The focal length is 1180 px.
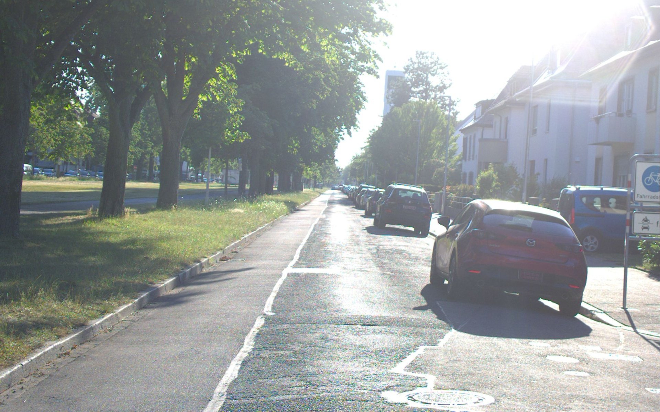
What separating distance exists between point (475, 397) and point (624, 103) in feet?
139

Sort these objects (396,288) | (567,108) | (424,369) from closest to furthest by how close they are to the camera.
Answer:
(424,369) → (396,288) → (567,108)

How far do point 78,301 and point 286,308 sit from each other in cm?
267

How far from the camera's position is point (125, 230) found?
26.1 metres

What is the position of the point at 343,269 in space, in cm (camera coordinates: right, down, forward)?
(28, 119, 2090)

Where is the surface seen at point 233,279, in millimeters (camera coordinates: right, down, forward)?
(-1525, 1246, 19057)

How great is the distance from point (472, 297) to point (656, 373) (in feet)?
19.1

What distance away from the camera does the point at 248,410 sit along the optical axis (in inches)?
315

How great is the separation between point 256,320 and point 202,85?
27.6m

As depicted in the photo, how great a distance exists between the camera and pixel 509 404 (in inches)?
333

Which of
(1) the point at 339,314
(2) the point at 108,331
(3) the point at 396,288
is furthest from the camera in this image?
(3) the point at 396,288

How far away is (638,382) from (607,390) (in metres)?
0.68

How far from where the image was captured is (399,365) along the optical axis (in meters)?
10.2

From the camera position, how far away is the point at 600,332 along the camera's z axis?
45.7 feet

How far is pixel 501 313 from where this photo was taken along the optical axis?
1489 centimetres

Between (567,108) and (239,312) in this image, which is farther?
(567,108)

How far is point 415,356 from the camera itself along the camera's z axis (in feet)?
34.9

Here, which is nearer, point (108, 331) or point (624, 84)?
point (108, 331)

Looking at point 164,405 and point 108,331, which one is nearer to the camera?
point 164,405

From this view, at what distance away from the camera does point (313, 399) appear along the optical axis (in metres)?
8.40

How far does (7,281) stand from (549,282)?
6.76 metres

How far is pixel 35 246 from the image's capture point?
19116 millimetres

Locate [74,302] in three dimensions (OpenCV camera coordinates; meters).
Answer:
(-2.76, 1.10, 12.84)
